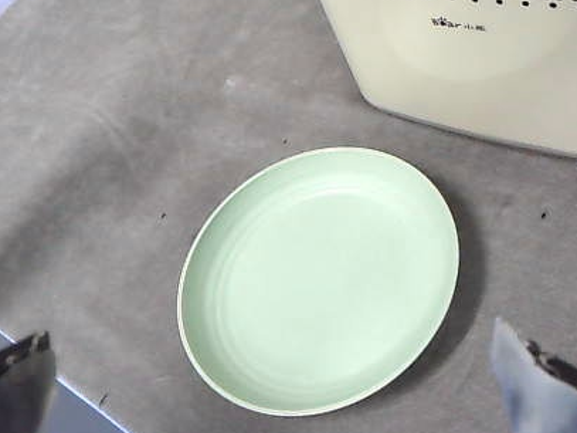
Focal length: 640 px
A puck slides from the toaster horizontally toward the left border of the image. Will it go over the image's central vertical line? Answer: Yes.
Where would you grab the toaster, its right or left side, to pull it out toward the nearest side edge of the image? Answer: Right.
